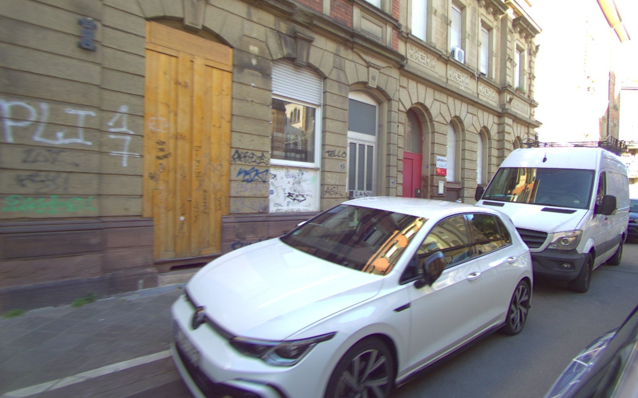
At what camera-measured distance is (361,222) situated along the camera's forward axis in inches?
166

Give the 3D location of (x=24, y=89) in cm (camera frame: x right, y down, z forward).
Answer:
(-334, -119, 373)

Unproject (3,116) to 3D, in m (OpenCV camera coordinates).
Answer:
(-3.49, -0.88, 3.64)

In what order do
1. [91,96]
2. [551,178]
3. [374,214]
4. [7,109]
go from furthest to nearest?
[551,178]
[91,96]
[7,109]
[374,214]

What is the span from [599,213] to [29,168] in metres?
8.35

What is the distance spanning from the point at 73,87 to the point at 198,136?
1.65 meters

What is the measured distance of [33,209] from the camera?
3.82 m

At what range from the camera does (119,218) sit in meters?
4.49

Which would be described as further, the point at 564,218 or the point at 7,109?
the point at 564,218

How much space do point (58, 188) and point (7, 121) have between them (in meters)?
0.83

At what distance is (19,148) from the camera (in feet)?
12.2

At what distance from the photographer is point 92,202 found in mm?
4211

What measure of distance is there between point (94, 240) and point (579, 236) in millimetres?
6965

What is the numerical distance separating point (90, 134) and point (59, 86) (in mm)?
607

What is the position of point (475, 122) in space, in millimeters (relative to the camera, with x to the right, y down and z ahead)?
(5348, -2519, 11450)

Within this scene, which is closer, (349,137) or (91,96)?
(91,96)

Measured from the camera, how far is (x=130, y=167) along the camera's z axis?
457 centimetres

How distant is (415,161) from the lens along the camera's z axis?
9.80 metres

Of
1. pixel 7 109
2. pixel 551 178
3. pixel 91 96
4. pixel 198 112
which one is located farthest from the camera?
pixel 551 178

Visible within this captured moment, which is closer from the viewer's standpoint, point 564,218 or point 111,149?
point 111,149

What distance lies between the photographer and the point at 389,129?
8.46m

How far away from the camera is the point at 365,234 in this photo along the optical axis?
436cm

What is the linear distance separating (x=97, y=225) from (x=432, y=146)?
337 inches
